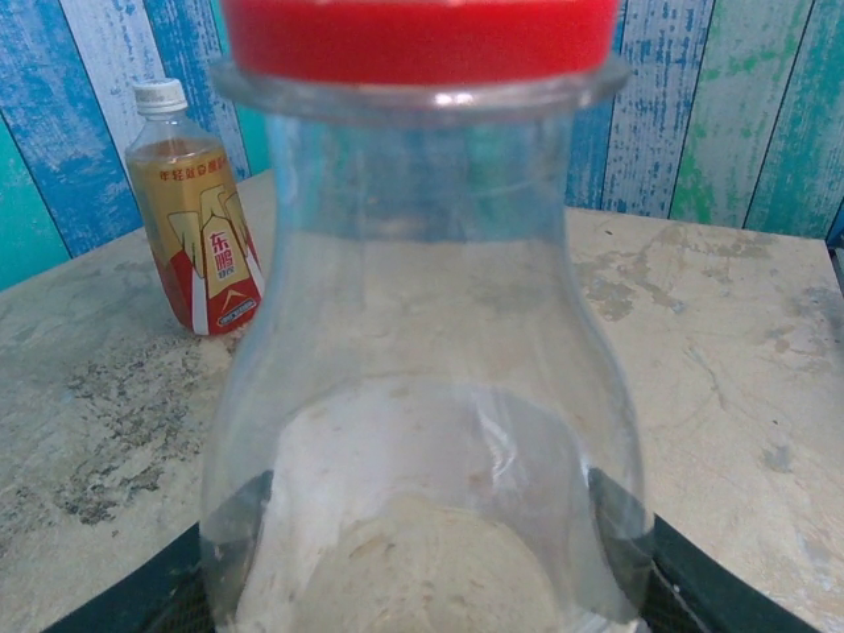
**Question:** If the robot was trying to centre the white cap seen at <160, 95>, did its aim overshoot to the right? Answer in JSON.
**Answer:** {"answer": "yes"}

**Question:** The white cap seen at <160, 95> should sit in the middle of the final image. Adding canvas is not allowed, only trimming: which side, left or right? Answer in JSON.
**Answer:** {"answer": "right"}

**Question:** If the photo were read like a map with north at the top, which of the amber bottle seen at <198, 224> or the white cap seen at <160, 95> would be further south? Answer in JSON.
**Answer:** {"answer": "the amber bottle"}

